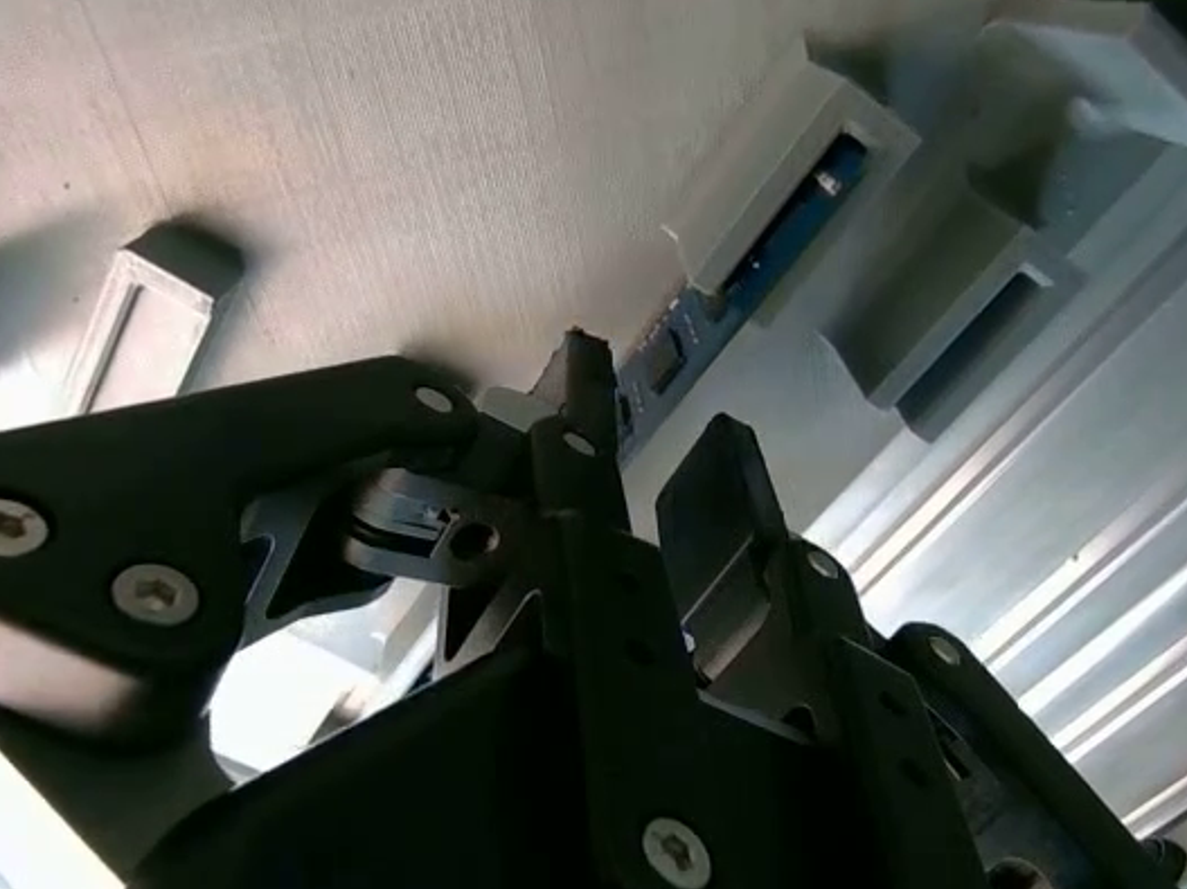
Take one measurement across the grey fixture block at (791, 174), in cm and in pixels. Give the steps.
Physical size ≈ 3.5 cm
Edges: (700, 289), (860, 88)
Size in the image = √((860 - 700)² + (289 - 88)²) = 257 px
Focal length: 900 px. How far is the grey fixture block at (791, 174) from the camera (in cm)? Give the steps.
Depth = focal length × physical size / size in the image = 900 × 3.5 / 257 = 12.3 cm
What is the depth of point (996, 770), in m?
0.104
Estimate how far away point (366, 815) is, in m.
0.066
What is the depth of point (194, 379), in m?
0.169
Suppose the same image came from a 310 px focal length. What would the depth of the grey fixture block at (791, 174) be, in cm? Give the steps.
Depth = focal length × physical size / size in the image = 310 × 3.5 / 257 = 4.2 cm
